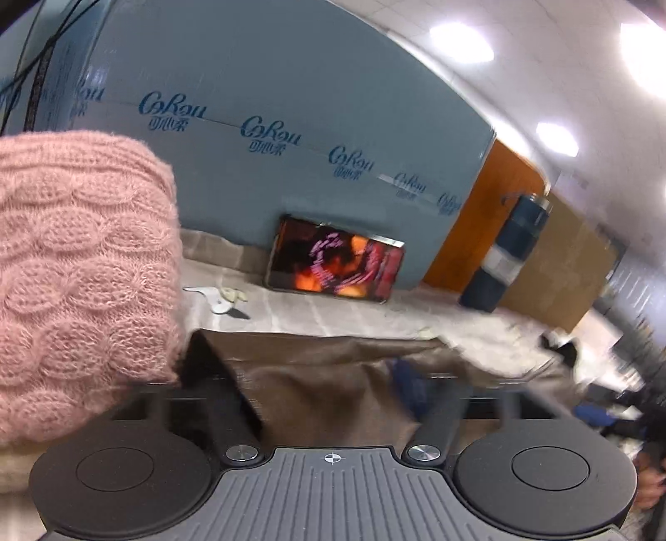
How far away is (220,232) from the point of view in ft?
0.850

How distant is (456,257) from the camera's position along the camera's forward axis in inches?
19.50

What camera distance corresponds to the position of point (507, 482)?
0.161 ft

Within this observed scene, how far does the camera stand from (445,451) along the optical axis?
0.064 m

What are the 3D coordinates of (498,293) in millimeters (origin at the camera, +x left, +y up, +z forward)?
(-273, -12, 465)

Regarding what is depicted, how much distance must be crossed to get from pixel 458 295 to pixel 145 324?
0.509 meters

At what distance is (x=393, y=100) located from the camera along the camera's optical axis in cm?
26.2

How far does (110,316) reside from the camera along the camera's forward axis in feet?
0.283

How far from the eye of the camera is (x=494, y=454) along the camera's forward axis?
5.8 centimetres

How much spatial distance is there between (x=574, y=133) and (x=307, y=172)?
4.553 metres

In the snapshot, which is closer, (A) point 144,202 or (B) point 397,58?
(A) point 144,202

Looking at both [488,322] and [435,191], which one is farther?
[488,322]

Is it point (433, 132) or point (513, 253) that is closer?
point (433, 132)

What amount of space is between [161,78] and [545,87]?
3.852 m

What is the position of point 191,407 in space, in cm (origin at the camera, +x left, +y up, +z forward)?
(4.0, -3.4, 7.6)

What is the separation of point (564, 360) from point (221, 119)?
55.5cm

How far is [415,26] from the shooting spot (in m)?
2.543

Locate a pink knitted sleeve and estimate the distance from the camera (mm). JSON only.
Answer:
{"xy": [75, 271], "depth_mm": 81}
